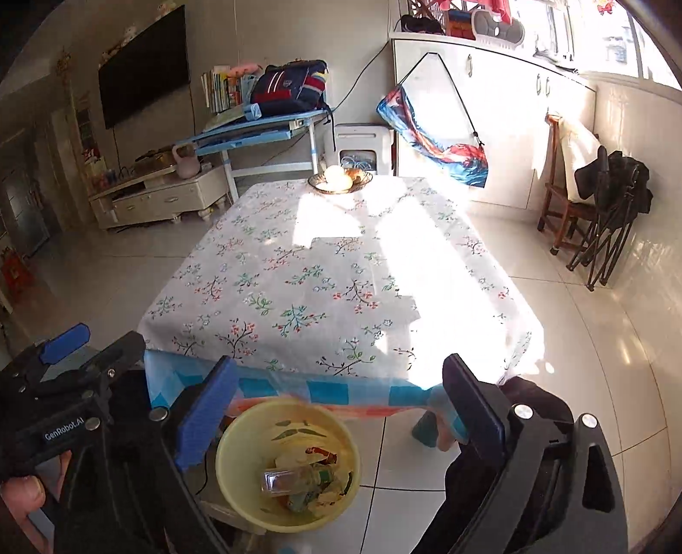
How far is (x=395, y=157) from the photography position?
4.238ft

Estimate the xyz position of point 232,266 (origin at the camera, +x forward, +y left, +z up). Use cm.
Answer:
(37.6, 16.3, 1.6)

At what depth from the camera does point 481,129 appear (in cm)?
106.2

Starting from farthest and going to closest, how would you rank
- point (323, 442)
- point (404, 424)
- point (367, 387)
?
point (404, 424), point (323, 442), point (367, 387)

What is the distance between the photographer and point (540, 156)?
104.6cm

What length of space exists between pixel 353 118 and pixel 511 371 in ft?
5.079

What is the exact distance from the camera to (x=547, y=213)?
115.7 centimetres

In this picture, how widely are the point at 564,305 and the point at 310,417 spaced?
1.039 meters

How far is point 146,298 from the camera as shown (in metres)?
1.025

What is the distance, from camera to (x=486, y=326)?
24.7 cm

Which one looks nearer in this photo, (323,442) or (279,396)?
(279,396)

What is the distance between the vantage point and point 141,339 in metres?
0.127

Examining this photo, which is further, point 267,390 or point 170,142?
point 170,142

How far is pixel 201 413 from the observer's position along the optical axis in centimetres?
7.1

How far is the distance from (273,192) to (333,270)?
359mm

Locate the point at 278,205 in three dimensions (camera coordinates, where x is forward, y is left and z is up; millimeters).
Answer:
(543, 133, 153)

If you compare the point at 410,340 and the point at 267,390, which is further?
the point at 267,390

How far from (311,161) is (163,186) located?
3.406 ft

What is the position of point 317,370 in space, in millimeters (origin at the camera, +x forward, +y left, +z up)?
(274, 26, -101)

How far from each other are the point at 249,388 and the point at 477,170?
1359 mm

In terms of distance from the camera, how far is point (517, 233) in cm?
121.5

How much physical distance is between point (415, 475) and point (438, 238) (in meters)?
0.509

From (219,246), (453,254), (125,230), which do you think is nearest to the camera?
(453,254)
